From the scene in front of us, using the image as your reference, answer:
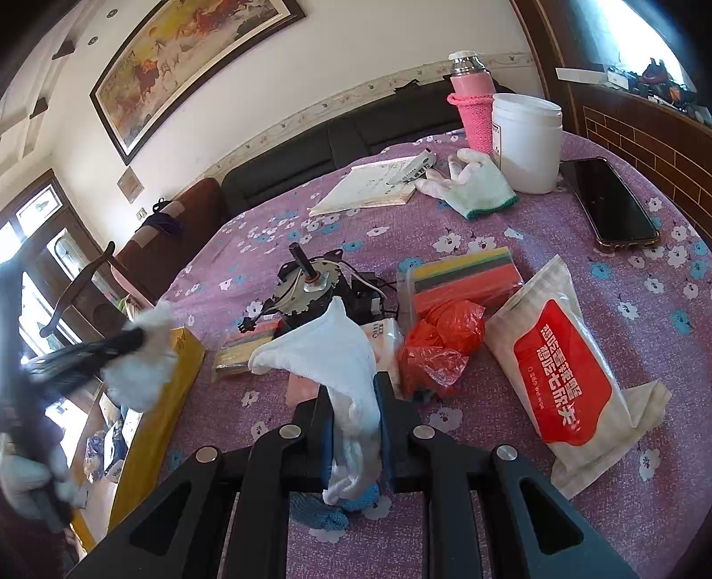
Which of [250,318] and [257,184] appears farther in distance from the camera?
[257,184]

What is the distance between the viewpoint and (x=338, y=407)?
0.311ft

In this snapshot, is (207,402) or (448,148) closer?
(207,402)

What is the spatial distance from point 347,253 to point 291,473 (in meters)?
0.263

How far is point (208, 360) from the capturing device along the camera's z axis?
27.8 cm

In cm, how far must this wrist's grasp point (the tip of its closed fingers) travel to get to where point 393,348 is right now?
4.2

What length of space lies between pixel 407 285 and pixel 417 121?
1309 mm

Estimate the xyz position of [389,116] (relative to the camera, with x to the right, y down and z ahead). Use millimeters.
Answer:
(190, -971, 1139)

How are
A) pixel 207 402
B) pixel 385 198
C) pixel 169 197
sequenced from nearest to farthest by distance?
pixel 207 402 < pixel 385 198 < pixel 169 197

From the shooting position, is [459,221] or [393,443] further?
[459,221]

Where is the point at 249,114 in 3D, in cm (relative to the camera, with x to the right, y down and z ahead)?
(-65.3, -123.4, 134.0)

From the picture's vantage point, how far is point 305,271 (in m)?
0.190

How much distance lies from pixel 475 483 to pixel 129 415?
13.01 inches

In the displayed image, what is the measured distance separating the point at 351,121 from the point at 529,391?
150.3 centimetres

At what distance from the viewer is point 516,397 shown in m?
0.128

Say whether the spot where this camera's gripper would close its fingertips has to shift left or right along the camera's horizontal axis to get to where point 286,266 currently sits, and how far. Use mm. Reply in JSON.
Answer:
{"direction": "left", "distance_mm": 56}

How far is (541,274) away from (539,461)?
0.344 ft

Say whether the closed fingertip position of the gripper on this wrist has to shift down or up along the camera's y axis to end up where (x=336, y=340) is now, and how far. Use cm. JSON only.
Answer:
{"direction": "up", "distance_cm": 2.1}

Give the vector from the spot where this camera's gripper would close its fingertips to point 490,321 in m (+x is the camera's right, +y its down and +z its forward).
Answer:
(0.087, -0.028, 0.029)

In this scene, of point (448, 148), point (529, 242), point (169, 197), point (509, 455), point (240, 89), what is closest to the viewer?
point (509, 455)

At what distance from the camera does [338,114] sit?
1313 millimetres

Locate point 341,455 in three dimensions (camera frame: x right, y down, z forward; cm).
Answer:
(-0.4, 5.5, 9.0)

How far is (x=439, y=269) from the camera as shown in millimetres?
201

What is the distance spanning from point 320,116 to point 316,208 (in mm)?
1311

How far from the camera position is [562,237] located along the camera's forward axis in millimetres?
185

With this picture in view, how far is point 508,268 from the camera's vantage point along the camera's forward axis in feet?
0.556

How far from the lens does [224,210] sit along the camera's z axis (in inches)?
63.95
